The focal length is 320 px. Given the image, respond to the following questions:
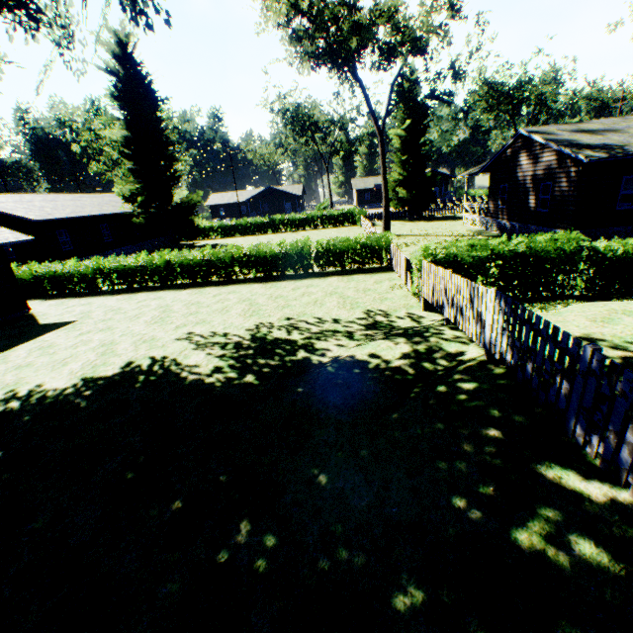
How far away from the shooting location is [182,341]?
425 inches

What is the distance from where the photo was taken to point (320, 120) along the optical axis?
50500 millimetres

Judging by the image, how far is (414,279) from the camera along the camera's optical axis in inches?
455

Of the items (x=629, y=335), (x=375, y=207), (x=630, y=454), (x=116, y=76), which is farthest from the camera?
(x=375, y=207)

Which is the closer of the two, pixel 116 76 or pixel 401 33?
pixel 401 33

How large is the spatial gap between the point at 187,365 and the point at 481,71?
59523 millimetres

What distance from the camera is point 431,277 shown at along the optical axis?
381 inches

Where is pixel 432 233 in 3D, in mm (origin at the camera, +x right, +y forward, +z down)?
(10218, 27828, -7261)

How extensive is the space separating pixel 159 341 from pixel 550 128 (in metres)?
24.3

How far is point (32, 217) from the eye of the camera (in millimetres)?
22578

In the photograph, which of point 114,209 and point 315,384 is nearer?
point 315,384

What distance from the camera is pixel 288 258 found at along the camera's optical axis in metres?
17.8

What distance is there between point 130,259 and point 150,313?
7.13 meters

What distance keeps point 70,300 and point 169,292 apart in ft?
19.5

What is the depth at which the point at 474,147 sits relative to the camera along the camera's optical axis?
244 feet

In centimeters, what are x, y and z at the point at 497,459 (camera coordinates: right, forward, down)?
(222, 390, 176)

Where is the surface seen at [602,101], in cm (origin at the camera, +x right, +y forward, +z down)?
(5813, 6425, -4367)

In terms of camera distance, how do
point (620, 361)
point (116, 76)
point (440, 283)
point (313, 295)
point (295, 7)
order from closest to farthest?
point (620, 361) → point (440, 283) → point (313, 295) → point (295, 7) → point (116, 76)

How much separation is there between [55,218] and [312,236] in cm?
2189

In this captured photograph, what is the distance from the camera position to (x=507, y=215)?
74.7ft

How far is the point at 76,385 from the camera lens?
8680mm

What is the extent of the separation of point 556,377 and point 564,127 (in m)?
22.2

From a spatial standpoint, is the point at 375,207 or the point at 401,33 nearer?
the point at 401,33
